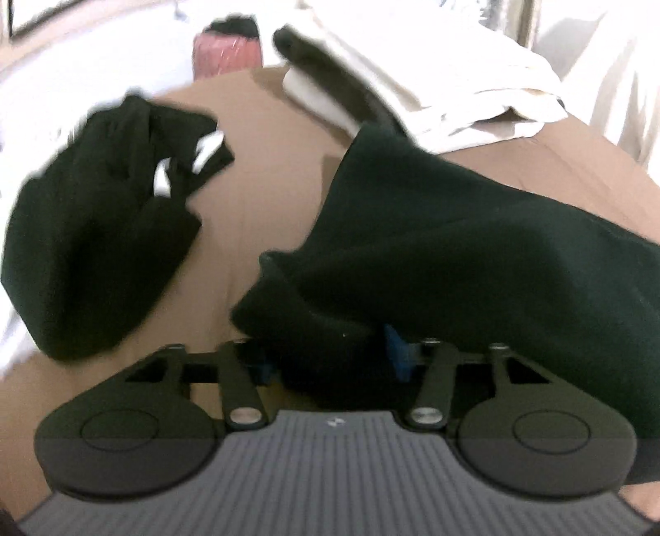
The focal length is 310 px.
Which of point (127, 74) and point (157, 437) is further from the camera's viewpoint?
point (127, 74)

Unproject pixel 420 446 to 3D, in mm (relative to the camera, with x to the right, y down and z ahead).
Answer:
(18, 36, 55)

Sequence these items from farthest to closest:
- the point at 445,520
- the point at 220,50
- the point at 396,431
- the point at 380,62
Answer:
the point at 220,50
the point at 380,62
the point at 396,431
the point at 445,520

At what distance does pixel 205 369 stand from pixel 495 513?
90 mm

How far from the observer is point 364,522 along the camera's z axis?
0.04 meters

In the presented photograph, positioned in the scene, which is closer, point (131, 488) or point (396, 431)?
point (131, 488)

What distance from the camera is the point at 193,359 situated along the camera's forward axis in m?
0.09

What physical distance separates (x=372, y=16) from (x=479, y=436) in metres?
0.30

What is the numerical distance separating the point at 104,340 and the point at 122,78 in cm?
90.8

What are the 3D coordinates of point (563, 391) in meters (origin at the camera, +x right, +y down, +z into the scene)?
(0.063, 0.031, 0.062)

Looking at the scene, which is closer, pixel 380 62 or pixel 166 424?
pixel 166 424

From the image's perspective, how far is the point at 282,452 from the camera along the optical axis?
2.16 inches

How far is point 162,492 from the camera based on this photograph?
4.0 cm

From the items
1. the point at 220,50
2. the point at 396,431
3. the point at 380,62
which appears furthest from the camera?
the point at 220,50

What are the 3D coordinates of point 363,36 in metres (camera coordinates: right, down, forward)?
(0.025, -0.200, 0.198)

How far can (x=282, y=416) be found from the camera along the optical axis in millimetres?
66

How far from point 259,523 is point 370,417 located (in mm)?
36

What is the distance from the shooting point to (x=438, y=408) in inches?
2.63

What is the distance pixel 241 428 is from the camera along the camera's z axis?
61mm

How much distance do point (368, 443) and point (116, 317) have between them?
179 millimetres

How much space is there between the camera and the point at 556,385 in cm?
6.5

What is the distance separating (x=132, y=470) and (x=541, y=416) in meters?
0.09

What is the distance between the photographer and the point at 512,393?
2.61 inches
